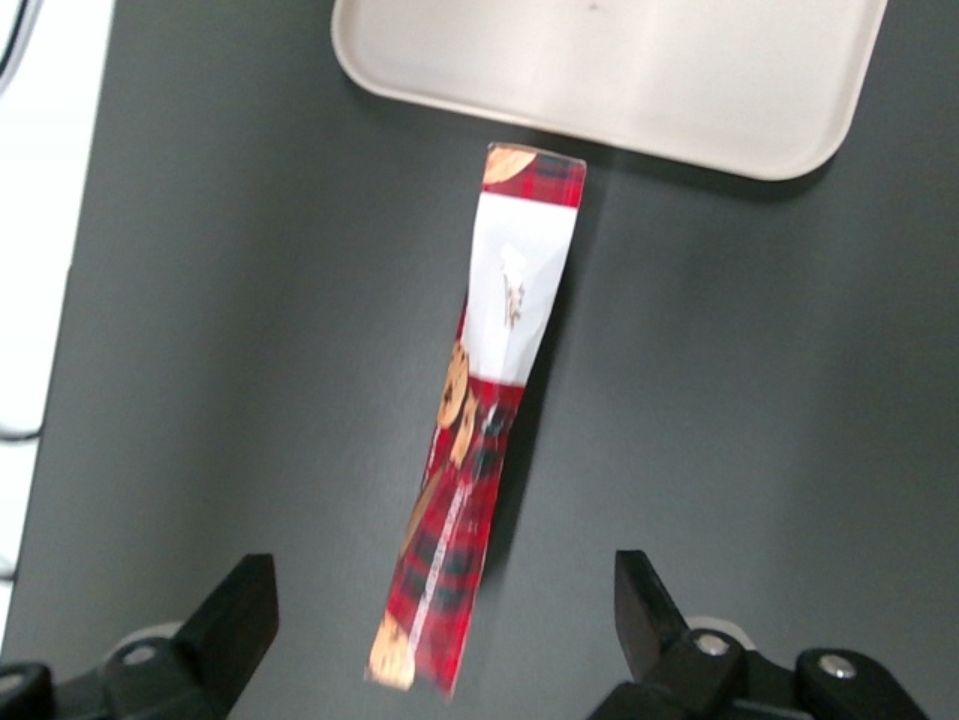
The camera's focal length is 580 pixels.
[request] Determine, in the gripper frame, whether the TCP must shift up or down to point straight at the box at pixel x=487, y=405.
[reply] Up.
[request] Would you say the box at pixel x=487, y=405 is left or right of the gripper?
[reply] Right.
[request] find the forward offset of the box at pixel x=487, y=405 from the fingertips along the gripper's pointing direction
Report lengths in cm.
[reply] 6.7 cm.
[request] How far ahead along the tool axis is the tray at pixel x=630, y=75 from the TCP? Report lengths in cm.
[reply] 16.1 cm.
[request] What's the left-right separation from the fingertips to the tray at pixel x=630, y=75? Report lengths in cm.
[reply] 8.7 cm right.
